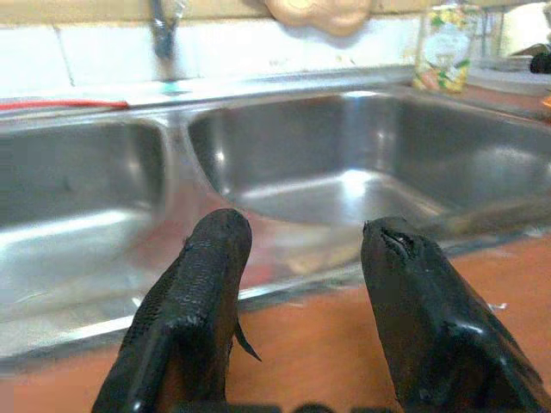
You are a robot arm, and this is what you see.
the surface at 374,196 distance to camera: 54.5 cm.
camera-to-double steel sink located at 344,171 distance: 57.6 cm.
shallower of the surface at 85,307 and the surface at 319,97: The surface at 85,307.
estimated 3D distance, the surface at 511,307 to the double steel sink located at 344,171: 46.4 cm.
